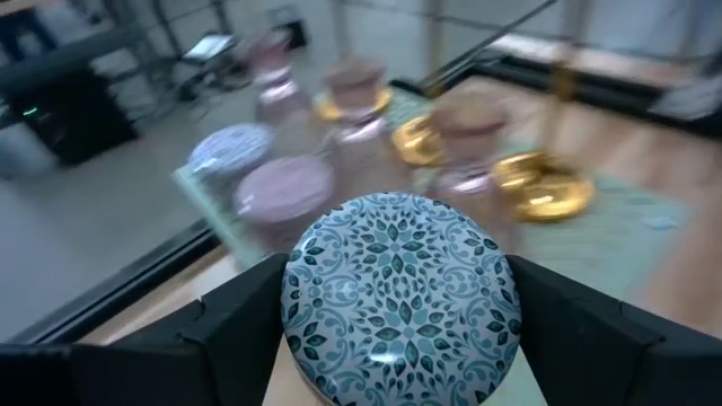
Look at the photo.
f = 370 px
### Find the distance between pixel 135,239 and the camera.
177.0 cm

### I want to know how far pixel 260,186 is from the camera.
23.3 cm

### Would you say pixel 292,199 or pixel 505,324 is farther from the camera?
pixel 292,199

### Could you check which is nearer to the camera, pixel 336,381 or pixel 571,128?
pixel 336,381

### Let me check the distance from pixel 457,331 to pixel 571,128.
54.8 cm

